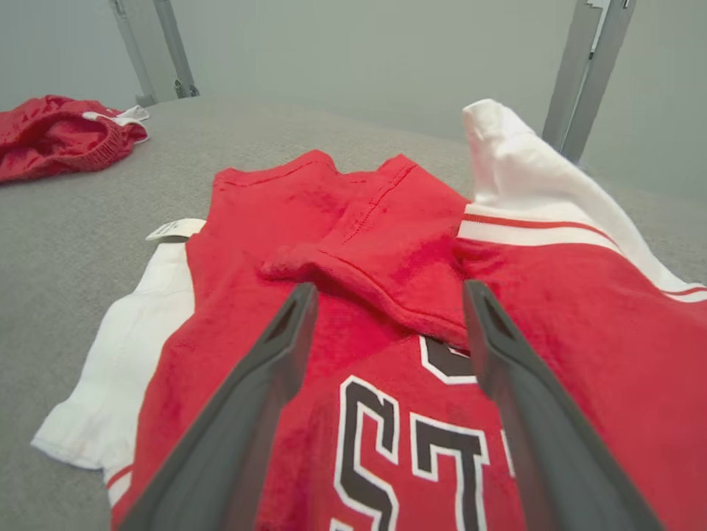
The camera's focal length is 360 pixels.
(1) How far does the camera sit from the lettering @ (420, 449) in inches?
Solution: 5.2 inches
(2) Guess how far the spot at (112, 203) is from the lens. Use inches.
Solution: 12.1 inches
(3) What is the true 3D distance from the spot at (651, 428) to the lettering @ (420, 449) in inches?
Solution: 2.9 inches
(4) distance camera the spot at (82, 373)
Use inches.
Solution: 7.4 inches
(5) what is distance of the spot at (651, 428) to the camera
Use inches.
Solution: 4.0 inches
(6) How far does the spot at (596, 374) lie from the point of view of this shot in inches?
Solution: 4.5 inches
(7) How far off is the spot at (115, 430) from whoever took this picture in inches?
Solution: 6.4 inches
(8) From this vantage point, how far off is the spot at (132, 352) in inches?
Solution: 7.3 inches
